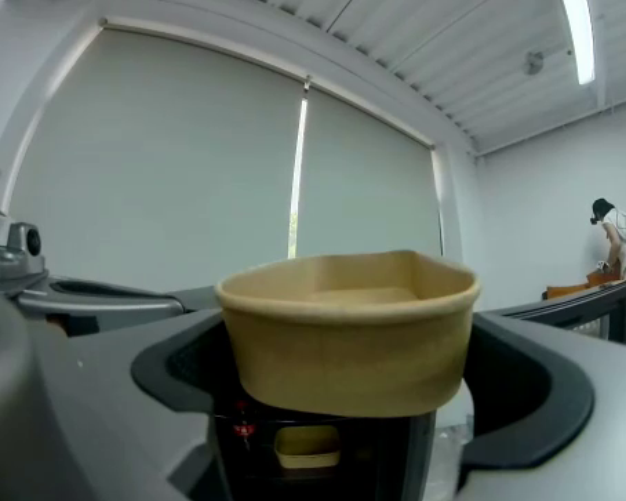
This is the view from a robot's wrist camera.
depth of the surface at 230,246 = 1.2 m
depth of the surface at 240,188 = 1.2 m
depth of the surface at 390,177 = 1.8 m
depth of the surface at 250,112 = 1.2 m
